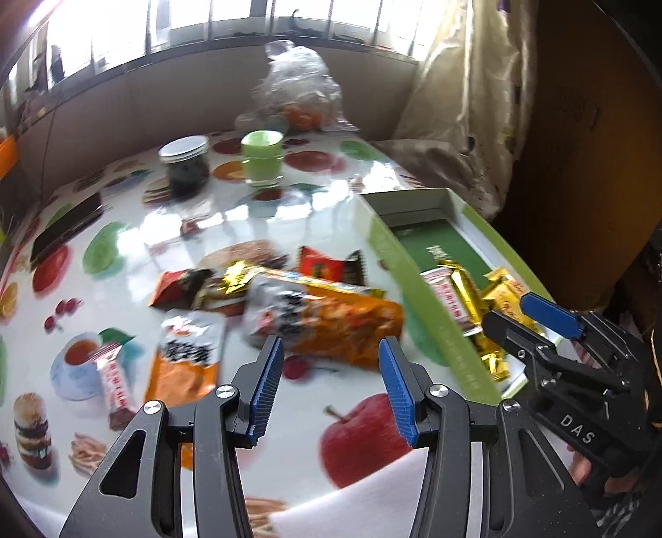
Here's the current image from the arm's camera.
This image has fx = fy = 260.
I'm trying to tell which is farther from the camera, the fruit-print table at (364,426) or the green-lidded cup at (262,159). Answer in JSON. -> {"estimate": "green-lidded cup"}
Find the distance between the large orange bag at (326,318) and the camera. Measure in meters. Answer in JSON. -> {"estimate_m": 0.180}
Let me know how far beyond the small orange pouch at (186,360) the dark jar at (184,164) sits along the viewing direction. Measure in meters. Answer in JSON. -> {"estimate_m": 0.114}
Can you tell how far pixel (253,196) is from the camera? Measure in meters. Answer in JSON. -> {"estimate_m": 0.298}
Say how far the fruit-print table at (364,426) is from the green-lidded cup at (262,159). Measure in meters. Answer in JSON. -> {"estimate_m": 0.302}
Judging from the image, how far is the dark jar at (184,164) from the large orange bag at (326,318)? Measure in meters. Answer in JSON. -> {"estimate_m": 0.275}
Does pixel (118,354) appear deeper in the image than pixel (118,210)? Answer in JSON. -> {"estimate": false}
